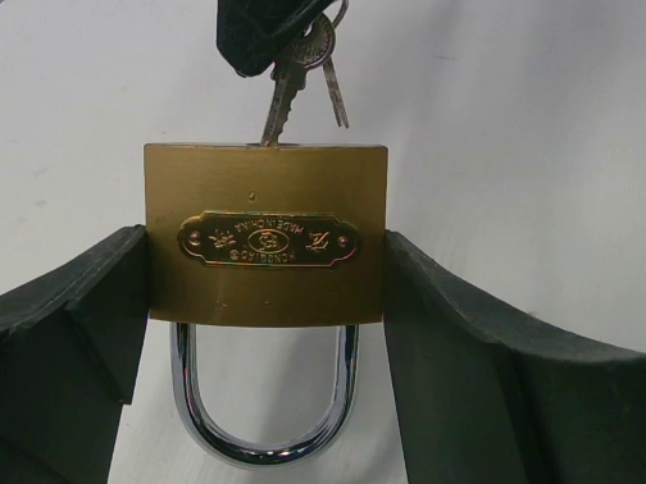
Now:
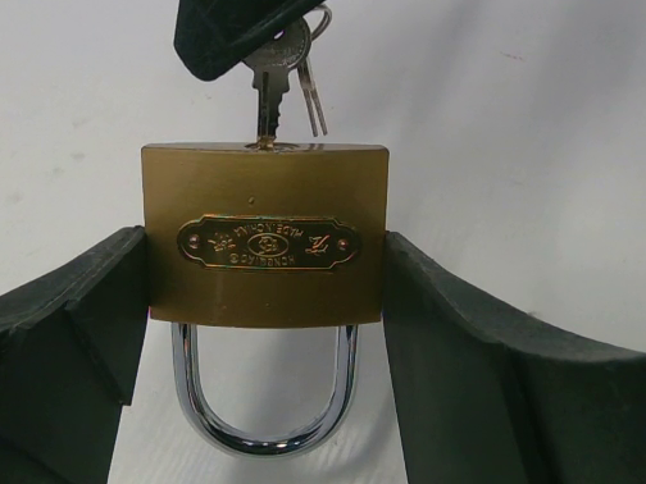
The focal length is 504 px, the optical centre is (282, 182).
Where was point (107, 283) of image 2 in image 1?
on the gripper
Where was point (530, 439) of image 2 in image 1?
on the gripper
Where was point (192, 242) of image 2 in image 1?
moved
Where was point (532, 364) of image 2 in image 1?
on the gripper
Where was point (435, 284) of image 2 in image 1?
on the gripper
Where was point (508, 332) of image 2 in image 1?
on the gripper
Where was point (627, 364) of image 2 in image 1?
on the gripper
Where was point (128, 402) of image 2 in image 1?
on the gripper
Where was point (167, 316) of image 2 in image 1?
on the gripper
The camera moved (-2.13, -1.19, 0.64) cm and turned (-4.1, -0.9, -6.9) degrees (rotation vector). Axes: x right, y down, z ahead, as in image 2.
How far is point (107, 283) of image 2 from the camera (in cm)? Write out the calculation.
Same point in image 1: it moves with the camera, so can't triangulate
Estimated depth ≈ 10.4 cm
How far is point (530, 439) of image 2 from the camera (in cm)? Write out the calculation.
Same point in image 1: it moves with the camera, so can't triangulate
Estimated depth ≈ 6.0 cm
